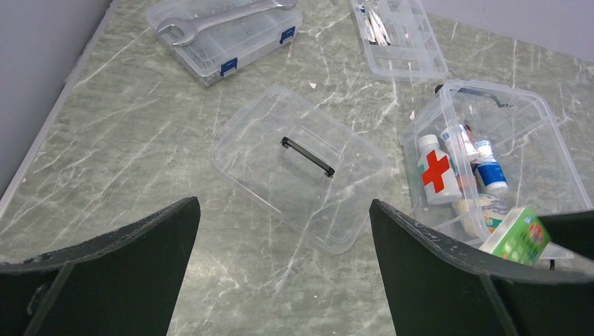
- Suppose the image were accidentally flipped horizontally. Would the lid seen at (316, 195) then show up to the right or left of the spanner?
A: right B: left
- B: left
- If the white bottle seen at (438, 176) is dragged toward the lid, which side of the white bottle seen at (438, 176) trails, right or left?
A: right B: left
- A: right
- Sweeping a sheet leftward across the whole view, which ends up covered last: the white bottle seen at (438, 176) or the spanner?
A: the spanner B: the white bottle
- A: the spanner
